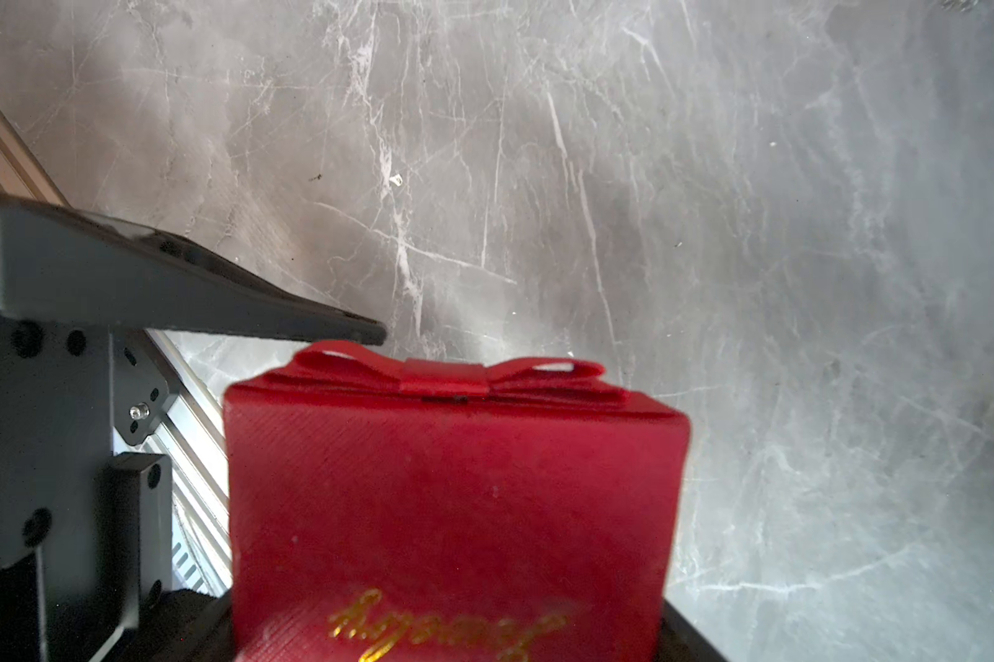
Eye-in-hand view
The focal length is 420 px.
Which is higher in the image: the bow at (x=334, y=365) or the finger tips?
the bow at (x=334, y=365)
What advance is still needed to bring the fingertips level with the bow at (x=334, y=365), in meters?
0.006m
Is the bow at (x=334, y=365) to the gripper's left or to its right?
left
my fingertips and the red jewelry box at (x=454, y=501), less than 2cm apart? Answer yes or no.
no
